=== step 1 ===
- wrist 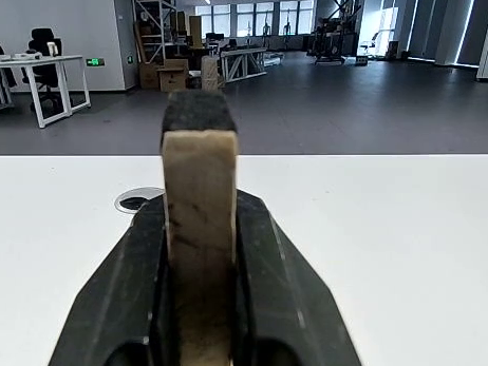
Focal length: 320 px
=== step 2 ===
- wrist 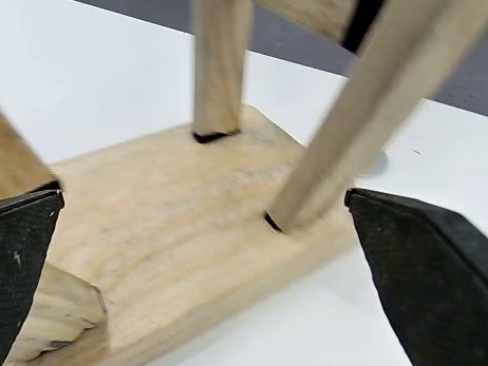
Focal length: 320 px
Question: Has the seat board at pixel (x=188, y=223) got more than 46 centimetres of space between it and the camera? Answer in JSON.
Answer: {"value": false}

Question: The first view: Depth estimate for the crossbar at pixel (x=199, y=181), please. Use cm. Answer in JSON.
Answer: {"value_cm": 5.8}

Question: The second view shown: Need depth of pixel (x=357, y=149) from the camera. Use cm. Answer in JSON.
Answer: {"value_cm": 14.7}

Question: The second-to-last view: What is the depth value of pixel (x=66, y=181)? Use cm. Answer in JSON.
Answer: {"value_cm": 30.8}

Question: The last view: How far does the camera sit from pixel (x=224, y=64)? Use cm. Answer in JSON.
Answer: {"value_cm": 21.8}

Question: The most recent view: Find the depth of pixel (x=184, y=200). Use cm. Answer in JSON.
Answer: {"value_cm": 20.6}

